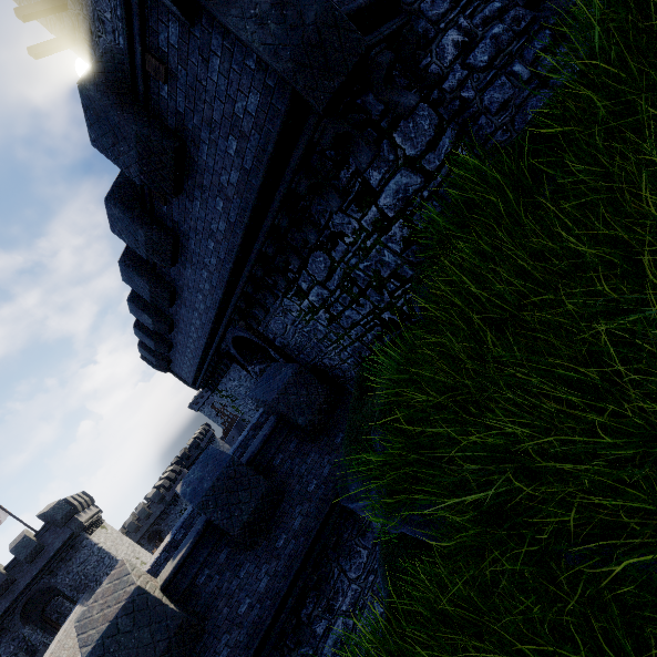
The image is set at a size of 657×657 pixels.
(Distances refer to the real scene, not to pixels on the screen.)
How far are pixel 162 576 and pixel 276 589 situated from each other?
2.69m

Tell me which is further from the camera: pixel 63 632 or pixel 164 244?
pixel 63 632

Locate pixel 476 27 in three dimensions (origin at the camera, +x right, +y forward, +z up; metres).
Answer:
(2.10, 4.99, 4.28)

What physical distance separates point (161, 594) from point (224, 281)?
709 cm

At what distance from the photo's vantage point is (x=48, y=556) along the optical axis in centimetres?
2824

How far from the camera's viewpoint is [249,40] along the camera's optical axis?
4004 mm

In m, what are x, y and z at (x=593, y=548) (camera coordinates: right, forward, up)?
(1.76, 2.44, -1.47)

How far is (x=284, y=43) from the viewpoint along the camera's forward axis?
399cm

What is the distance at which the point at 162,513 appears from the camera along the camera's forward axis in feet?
175

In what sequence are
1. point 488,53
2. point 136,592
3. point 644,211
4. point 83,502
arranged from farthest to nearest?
point 83,502 > point 136,592 > point 488,53 > point 644,211

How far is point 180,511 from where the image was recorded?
5438cm

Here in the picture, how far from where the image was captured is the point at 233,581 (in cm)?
841

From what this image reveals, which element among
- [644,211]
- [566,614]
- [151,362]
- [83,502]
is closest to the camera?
[644,211]

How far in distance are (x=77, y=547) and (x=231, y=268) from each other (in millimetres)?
34169

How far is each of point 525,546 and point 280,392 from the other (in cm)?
776

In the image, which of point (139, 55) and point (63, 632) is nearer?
point (139, 55)

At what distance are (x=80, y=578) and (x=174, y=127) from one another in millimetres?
37513

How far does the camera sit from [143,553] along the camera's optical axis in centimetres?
3709

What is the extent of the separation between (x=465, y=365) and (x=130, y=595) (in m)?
8.32

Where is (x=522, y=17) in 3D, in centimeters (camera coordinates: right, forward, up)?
(280, 509, 451)

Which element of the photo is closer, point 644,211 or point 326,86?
point 644,211

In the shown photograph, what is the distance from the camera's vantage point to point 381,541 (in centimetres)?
681

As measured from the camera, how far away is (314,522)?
955 centimetres
